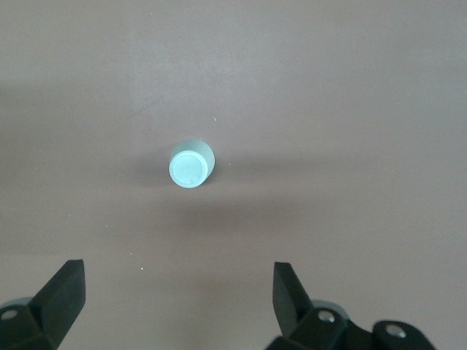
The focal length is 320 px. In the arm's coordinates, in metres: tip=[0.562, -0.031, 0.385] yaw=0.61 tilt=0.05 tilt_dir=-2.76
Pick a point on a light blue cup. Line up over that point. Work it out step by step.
Light blue cup: at (191, 166)
Spot straight below the gripper: (203, 171)
Offset right in the picture ≈ -0.018 m
Offset up in the picture ≈ 0.010 m
Picture right, in the arm's axes = (cos(yaw), sin(yaw)) = (cos(0.61), sin(0.61)) = (0.820, 0.573)
Picture up, in the arm's axes = (-sin(yaw), cos(yaw)) = (-0.573, 0.820)
Move = offset right * picture right + offset up * picture up = -0.018 * (0.820, 0.573) + 0.010 * (-0.573, 0.820) = (-0.020, -0.002) m
Target = tip + move = (0.562, -0.031) + (-0.020, -0.002) = (0.542, -0.033) m
Length of the move = sqrt((-0.020)^2 + (-0.002)^2) = 0.02010 m
Already lined up (within 0.02 m)? 0.02010 >= 0.02, so no
